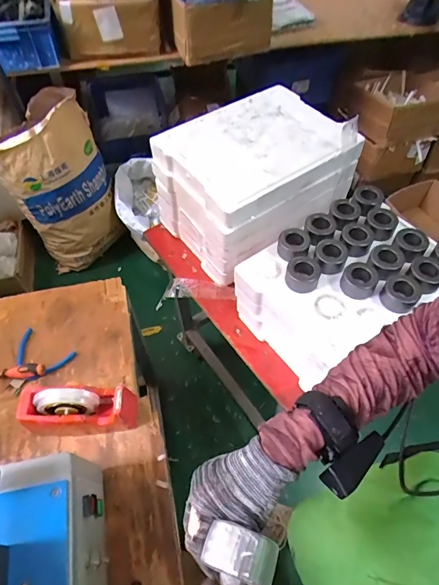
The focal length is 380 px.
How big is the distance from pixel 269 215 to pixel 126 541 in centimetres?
66.3

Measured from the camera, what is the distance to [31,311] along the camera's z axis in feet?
2.930

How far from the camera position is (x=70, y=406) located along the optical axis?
69.9 cm

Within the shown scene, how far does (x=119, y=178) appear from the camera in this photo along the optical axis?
1.511m

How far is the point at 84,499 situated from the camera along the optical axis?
0.576 meters

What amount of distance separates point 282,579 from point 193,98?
1801mm

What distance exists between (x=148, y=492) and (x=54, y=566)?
0.228 meters

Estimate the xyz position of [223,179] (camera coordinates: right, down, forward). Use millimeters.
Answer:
(9, -219, 742)

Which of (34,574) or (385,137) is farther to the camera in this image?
(385,137)

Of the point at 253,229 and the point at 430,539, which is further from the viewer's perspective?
the point at 253,229

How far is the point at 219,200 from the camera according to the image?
0.711 metres

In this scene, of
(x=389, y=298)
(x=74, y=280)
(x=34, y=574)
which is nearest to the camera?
(x=34, y=574)

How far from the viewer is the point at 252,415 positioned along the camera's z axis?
119.9cm

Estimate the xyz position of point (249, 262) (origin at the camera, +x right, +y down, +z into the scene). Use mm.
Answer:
(60, -60, 749)

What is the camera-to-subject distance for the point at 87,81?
6.958ft

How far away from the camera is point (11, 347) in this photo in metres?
0.853

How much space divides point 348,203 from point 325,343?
323 mm

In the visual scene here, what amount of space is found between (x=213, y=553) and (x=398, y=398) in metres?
0.230

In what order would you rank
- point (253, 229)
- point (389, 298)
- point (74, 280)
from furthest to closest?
point (74, 280) → point (253, 229) → point (389, 298)

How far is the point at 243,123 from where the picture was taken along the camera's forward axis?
0.842 meters

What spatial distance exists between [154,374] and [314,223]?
0.867 m

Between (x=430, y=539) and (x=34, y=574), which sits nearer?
(x=430, y=539)

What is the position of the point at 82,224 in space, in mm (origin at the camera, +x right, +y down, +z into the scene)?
(-551, -273, 1536)
